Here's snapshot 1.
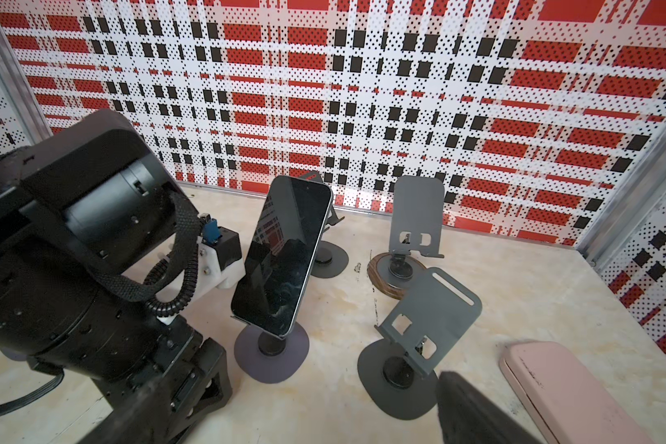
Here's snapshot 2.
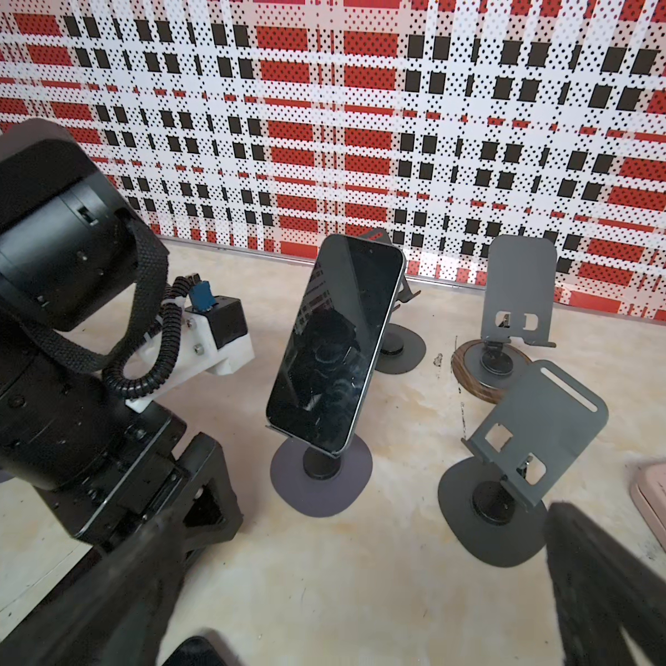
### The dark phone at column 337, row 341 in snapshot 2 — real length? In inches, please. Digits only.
5.7

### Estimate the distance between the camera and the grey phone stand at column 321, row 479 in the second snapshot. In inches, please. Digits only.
12.3

